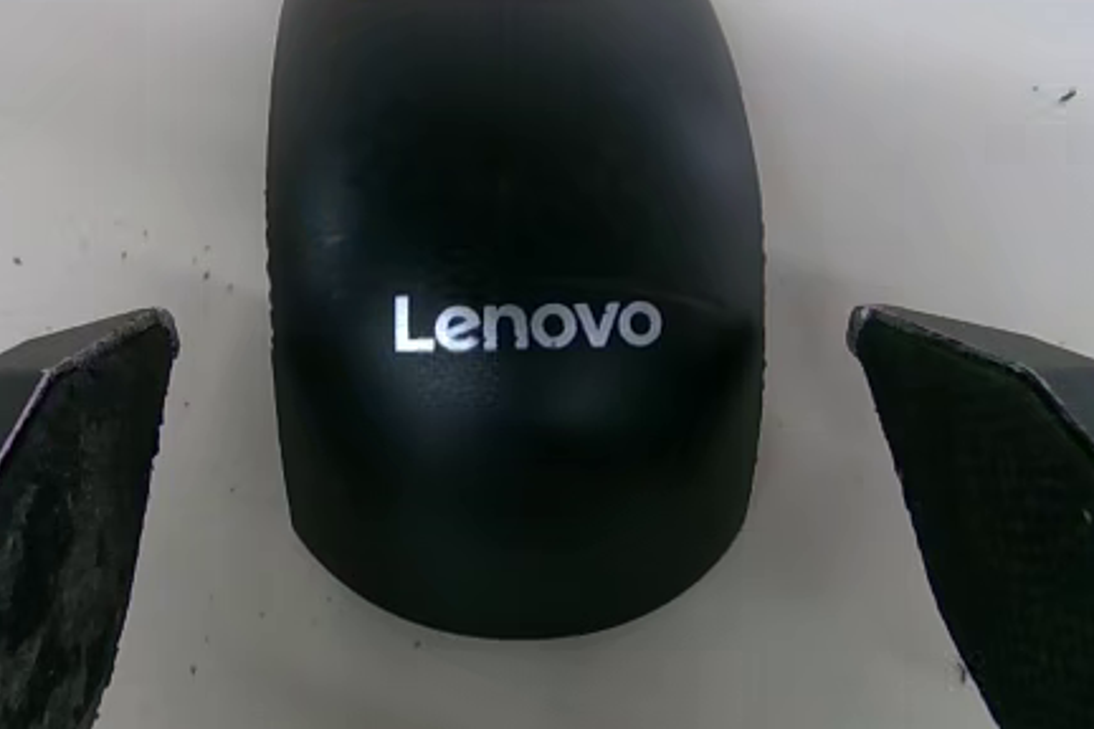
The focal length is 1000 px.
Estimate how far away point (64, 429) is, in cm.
7.3
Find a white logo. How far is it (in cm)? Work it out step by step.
Location: (464, 330)
Edge pixels: (396, 325), (662, 325)
Size in the image = 662 - 396 = 266 px
Real size ~ 2.6 cm
Distance from the camera = focal length * real size / size in the image = 1000 * 2.6 / 266 = 9.8 cm
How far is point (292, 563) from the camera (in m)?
0.111
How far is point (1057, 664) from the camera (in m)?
0.070
